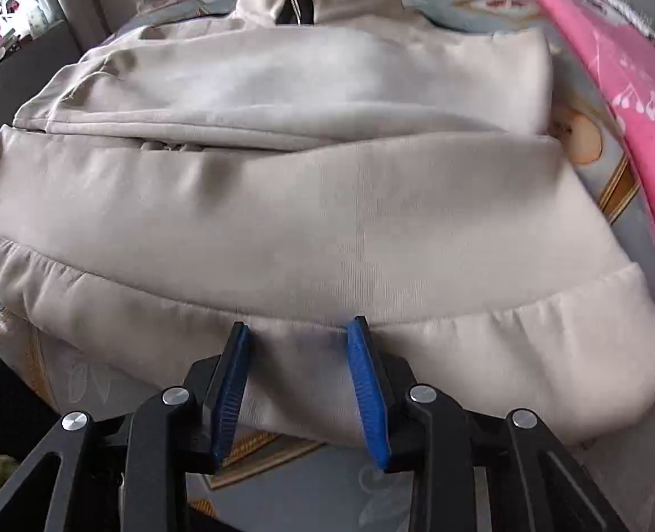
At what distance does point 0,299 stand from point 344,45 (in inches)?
11.97

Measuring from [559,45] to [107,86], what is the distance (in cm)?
45.8

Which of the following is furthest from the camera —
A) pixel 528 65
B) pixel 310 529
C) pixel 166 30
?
pixel 166 30

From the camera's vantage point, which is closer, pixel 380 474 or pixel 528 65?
pixel 380 474

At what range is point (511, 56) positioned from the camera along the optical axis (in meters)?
0.220

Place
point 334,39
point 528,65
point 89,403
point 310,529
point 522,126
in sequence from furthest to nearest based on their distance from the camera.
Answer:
point 334,39
point 528,65
point 522,126
point 89,403
point 310,529

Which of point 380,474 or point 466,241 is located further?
point 466,241

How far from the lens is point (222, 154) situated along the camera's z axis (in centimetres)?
17.9

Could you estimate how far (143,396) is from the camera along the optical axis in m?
0.129

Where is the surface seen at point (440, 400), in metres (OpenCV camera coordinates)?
(0.028, 0.033, 0.077)

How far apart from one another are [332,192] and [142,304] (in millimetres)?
98

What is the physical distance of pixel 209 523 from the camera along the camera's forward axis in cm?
10.6

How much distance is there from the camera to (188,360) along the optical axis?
12.1 centimetres

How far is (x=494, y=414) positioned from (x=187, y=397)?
3.93 inches

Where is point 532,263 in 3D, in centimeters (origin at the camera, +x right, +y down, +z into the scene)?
(9.3, 0.0, 13.7)

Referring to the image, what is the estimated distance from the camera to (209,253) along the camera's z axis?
0.143 metres

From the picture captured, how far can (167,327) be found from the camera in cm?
12.4

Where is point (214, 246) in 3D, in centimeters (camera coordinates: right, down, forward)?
(-4.9, -0.8, 14.5)

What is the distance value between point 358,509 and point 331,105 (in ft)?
0.616

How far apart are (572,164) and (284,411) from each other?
0.719ft

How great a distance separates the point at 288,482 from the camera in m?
0.112

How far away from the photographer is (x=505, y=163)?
0.155 meters
